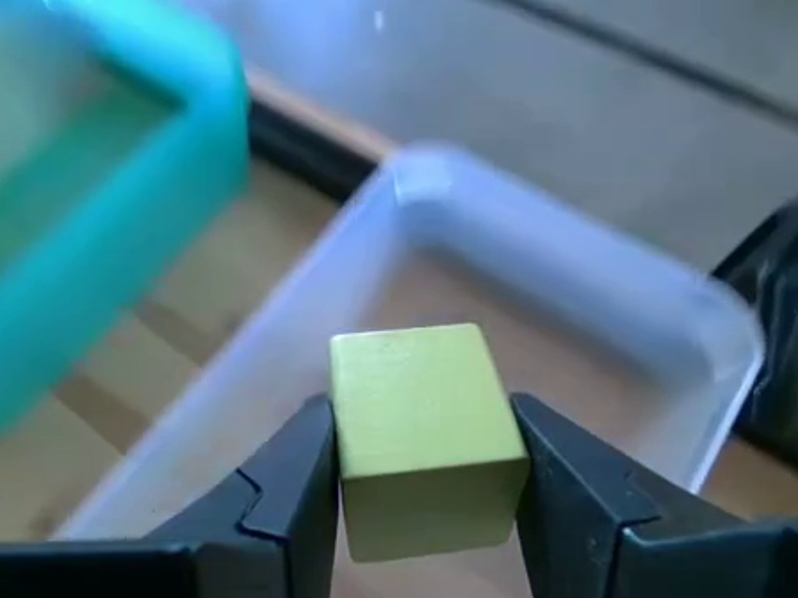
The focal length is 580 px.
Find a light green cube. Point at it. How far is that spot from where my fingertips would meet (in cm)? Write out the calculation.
Where the fingertips would meet: at (422, 421), depth: about 10.9 cm
Light green cube: at (428, 436), depth: about 8.9 cm
Forward = object depth - fingertip depth = 8.9 - 10.9 = -2.0 cm
Right of the fingertips: about -0.1 cm
Down from the fingertips: about -0.1 cm
Distance = sqrt(forward^2 + right^2 + down^2) = sqrt((-2.0)^2 + (-0.1)^2 + (-0.1)^2) = 2.0 cm
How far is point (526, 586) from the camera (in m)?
0.200
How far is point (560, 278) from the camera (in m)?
0.213
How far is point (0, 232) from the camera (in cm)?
27.0
